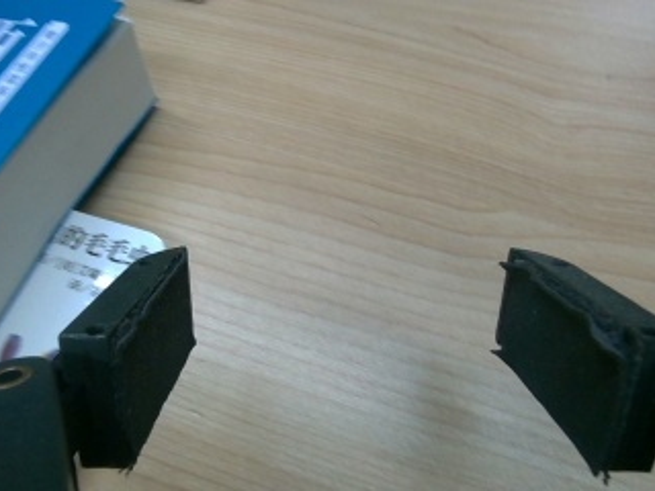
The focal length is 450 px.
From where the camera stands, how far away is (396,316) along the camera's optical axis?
0.463 feet

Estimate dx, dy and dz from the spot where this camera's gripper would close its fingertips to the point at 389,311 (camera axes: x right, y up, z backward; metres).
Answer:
(0.016, -0.015, -0.029)

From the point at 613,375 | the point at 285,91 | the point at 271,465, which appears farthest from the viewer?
the point at 285,91

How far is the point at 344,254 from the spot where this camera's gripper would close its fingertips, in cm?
3.9

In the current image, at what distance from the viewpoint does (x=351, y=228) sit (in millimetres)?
156

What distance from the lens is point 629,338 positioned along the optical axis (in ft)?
0.217

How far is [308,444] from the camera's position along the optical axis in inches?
4.86

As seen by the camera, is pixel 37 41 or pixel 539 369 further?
pixel 37 41

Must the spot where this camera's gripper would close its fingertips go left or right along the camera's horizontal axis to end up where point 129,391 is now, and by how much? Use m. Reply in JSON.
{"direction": "left", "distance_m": 0.033}

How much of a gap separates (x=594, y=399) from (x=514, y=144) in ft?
0.404

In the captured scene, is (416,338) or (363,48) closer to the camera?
(416,338)

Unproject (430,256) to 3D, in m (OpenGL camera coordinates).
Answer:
(0.034, -0.004, -0.151)

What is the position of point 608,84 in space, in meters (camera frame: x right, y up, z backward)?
(0.116, 0.066, -0.187)

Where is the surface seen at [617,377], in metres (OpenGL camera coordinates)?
(0.042, -0.019, -0.067)

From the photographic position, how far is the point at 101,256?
13.9 centimetres

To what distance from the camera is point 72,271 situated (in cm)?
13.7

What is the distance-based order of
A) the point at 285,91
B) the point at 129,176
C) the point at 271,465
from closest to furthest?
the point at 271,465 → the point at 129,176 → the point at 285,91

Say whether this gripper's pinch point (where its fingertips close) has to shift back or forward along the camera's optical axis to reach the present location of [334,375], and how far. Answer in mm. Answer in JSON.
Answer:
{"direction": "forward", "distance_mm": 20}

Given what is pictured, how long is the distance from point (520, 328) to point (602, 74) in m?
0.153

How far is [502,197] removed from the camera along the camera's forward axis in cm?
16.2

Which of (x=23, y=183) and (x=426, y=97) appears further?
(x=426, y=97)

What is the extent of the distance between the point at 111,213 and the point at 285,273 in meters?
0.070

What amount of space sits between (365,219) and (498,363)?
6.2cm

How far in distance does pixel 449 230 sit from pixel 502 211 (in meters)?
0.021

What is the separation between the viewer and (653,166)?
0.549 ft

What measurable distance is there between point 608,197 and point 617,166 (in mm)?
15

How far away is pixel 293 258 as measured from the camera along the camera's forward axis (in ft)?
0.495
